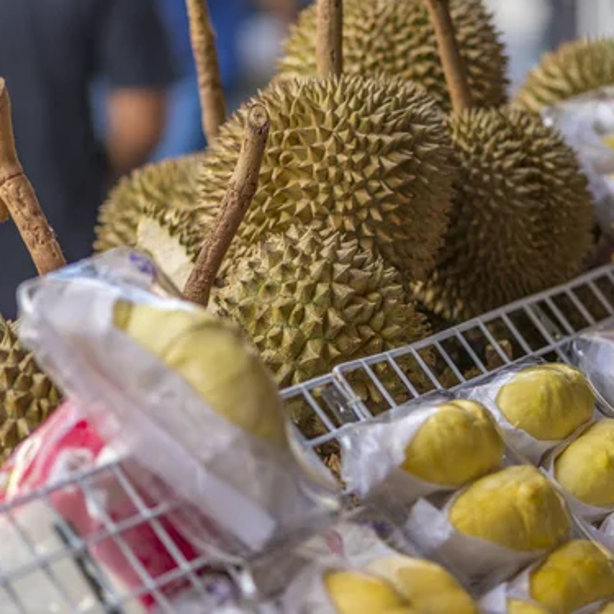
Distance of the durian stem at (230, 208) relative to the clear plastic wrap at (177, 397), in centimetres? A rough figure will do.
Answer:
Just about 26 cm.
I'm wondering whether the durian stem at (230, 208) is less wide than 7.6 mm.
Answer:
Nope
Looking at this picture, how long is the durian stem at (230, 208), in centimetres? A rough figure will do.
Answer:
Estimated 15 cm.
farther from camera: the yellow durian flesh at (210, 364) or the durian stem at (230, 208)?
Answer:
The durian stem sits farther back.
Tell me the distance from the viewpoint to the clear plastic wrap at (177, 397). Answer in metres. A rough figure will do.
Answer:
Depth: 1.23 m.
